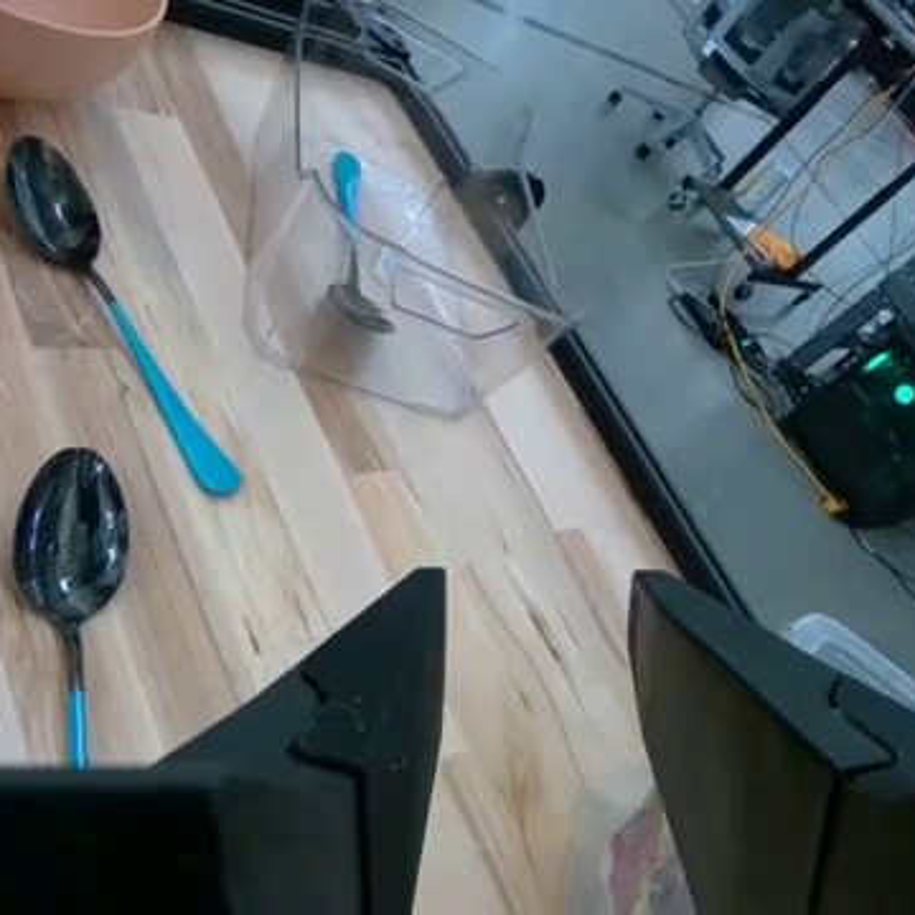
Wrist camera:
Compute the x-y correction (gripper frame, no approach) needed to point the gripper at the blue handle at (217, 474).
Move the gripper 126 mm to the left and 84 mm down.
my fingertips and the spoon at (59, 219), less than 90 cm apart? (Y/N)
Y
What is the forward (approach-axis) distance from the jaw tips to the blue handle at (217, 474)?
Still 263 mm.
